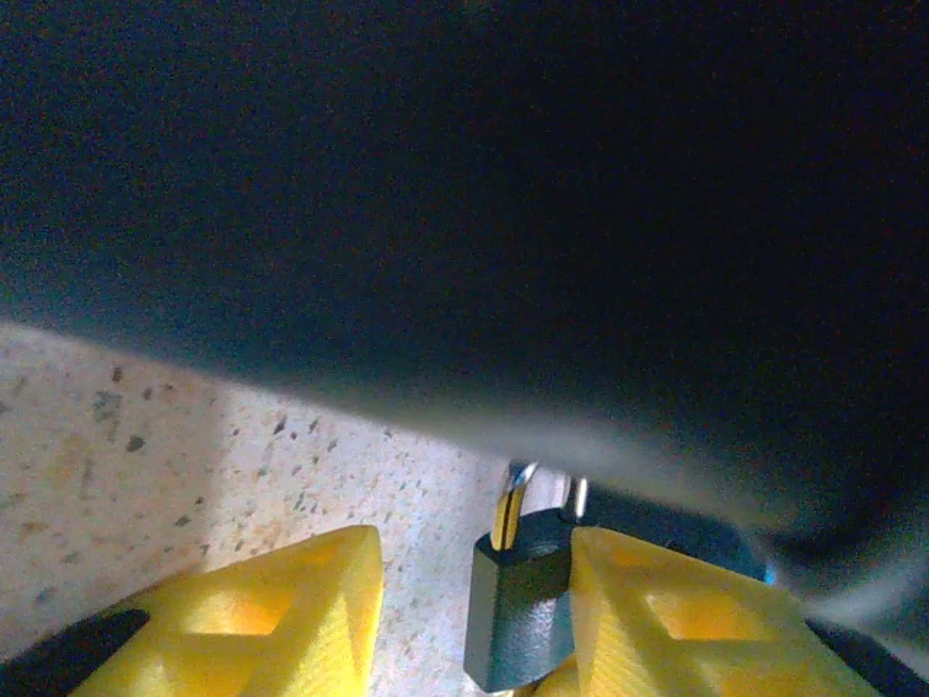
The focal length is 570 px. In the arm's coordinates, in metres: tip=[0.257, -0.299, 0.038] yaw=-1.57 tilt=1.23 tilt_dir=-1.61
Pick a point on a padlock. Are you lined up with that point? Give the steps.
Padlock: pixel (524, 603)
Going straight down, the gripper lands at: (472, 555)
Error right in the image ≈ -0.004 m
Error up in the image ≈ -0.003 m
Image right, in the arm's axes = (cos(yaw), sin(yaw)) = (cos(-1.57), sin(-1.57)) = (0.001, -1.000)
Image up, in the arm's axes = (-sin(yaw), cos(yaw)) = (1.000, 0.001)
Move = error right · image right + error up · image up = -0.004 · (0.001, -1.000) + (-0.003) · (1.000, 0.001) = (-0.003, 0.004) m
Target = tip + move = (0.257, -0.299) + (-0.003, 0.004) = (0.254, -0.295) m
Length of the move = √((-0.003)² + 0.004²) = 0.005 m
Lined up (within 0.02 m)? 0.005 < 0.02, so yes
